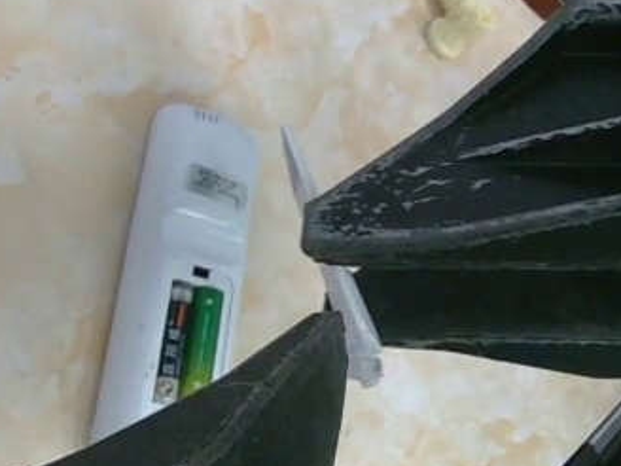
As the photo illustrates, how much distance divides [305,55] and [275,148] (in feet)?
0.185

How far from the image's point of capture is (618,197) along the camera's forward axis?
143 mm

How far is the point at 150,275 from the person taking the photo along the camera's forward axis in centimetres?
31.4

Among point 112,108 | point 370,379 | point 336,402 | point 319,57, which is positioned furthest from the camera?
point 319,57

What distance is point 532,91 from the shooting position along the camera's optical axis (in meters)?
0.174

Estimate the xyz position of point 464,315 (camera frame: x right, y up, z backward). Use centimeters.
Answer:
(3.4, -1.8, -17.8)

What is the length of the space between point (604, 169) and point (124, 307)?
19.9cm

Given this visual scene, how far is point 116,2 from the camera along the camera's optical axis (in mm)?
352

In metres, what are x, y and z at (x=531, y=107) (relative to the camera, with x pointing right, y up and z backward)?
(0.047, 0.027, -0.171)

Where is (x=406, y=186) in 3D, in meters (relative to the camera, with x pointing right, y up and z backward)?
(0.020, 0.009, -0.165)

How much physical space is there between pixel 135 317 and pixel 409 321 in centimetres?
15.1

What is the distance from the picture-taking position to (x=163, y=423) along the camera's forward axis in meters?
0.099

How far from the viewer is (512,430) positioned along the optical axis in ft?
1.420

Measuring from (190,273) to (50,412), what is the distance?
0.214 feet

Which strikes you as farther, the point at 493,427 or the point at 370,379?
the point at 493,427

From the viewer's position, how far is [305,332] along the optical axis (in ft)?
0.439

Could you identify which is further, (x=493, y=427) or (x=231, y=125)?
(x=493, y=427)

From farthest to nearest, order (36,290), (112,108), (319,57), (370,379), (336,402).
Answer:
(319,57) > (112,108) > (36,290) > (370,379) > (336,402)

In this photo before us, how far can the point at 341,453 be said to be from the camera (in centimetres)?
36.5

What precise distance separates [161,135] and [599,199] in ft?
0.739

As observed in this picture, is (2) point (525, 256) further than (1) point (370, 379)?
No

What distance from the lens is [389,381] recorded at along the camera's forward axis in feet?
1.282

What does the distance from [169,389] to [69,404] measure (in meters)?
0.033
